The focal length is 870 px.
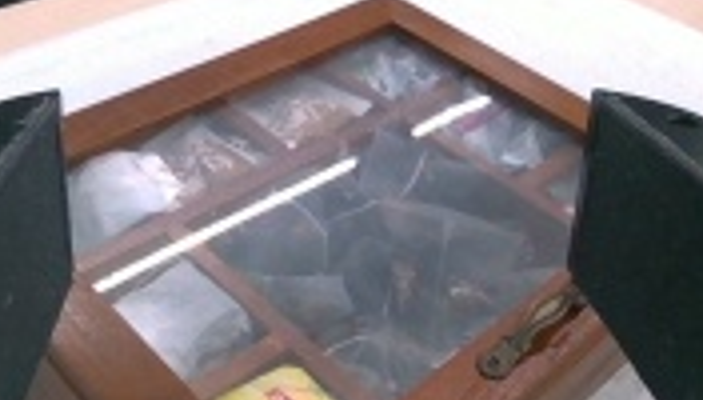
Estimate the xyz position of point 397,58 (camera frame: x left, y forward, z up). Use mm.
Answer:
(-21, 423, 69)

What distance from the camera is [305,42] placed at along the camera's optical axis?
1.333 feet

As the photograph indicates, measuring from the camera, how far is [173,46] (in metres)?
0.506

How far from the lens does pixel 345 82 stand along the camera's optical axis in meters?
0.400

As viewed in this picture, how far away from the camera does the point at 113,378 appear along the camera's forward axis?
246mm

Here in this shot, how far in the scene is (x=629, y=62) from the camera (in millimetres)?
581

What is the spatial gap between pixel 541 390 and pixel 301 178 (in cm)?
11.9

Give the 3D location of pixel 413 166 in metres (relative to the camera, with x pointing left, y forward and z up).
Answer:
(-0.024, 0.359, 0.014)

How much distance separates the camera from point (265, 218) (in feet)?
1.050

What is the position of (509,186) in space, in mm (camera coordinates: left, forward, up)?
(-62, 359, 6)

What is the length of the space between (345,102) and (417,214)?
0.251 ft

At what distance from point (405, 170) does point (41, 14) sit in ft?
0.945

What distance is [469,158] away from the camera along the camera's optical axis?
37.1 centimetres

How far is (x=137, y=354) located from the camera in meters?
0.252

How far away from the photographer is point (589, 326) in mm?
304

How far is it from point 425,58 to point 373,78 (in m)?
0.034

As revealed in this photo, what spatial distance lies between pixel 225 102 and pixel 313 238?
8.9 cm

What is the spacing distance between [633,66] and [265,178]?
0.330 m
